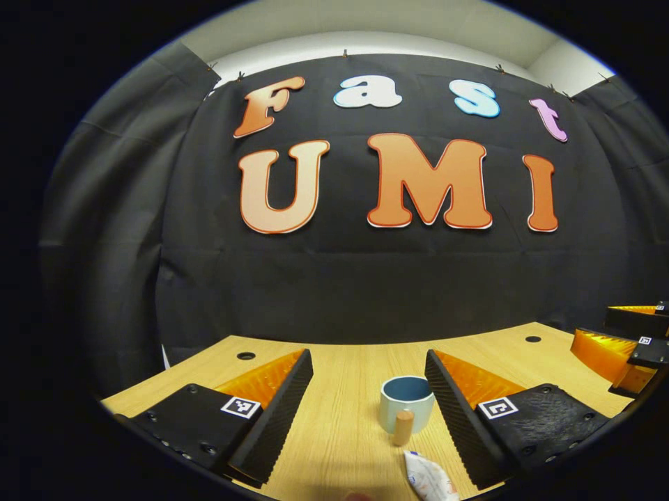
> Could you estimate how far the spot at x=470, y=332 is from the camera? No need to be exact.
0.60 m
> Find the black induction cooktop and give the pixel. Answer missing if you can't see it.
missing
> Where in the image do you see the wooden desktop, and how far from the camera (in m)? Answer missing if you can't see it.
x=351, y=417, 0.31 m
